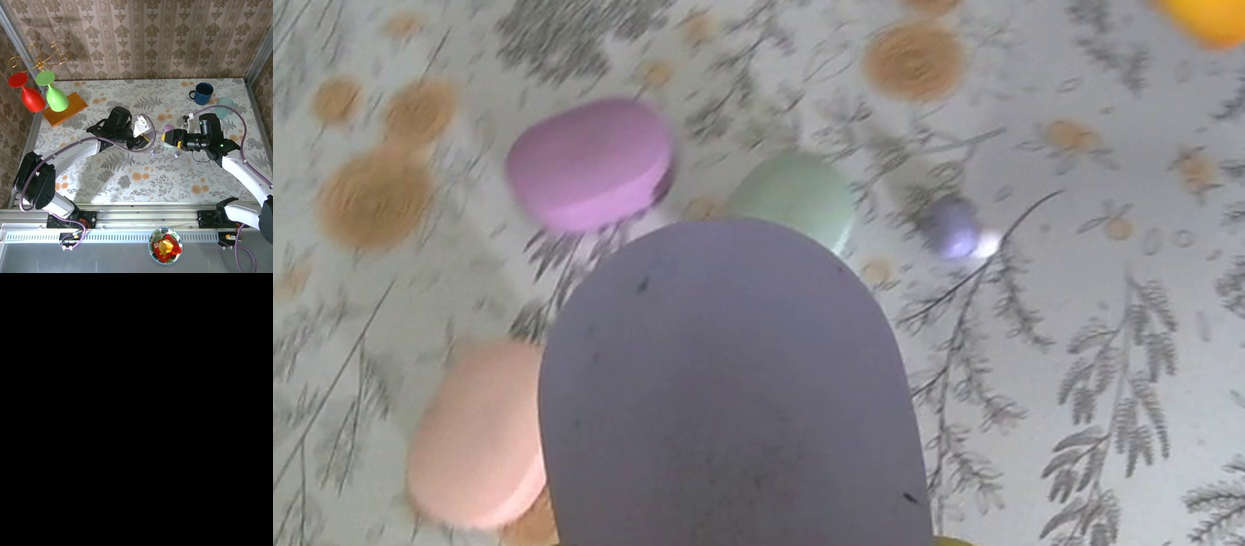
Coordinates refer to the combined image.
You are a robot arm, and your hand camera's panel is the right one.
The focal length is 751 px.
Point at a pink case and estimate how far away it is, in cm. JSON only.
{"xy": [477, 435], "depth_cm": 22.5}
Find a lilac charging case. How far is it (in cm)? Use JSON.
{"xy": [738, 489], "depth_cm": 7.6}
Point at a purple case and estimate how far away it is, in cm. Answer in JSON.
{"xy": [591, 165], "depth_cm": 26.0}
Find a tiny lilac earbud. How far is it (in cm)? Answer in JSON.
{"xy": [954, 229], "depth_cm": 25.8}
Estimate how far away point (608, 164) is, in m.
0.260
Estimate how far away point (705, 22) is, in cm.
31.6
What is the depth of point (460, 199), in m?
0.290
